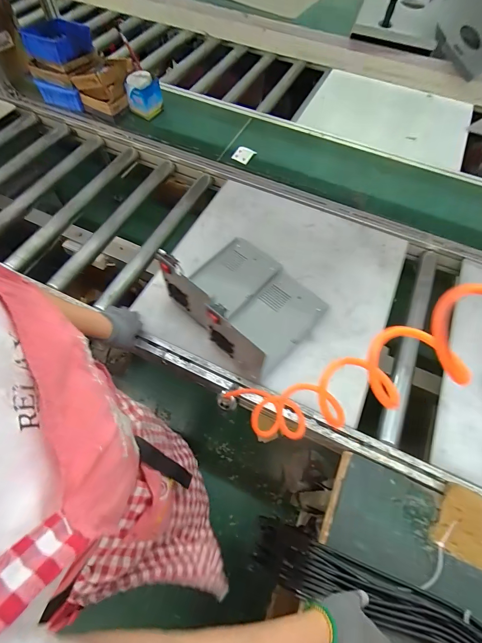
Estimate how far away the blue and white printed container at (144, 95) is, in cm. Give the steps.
Endpoints: (146, 70), (146, 120)
Real span ~ 17.3 cm
Apparent span = 120 - 70 = 50 px
Focal length ~ 320 px
Depth = focal length * real span / apparent span = 320 * 17.3 / 50 = 110.7 cm
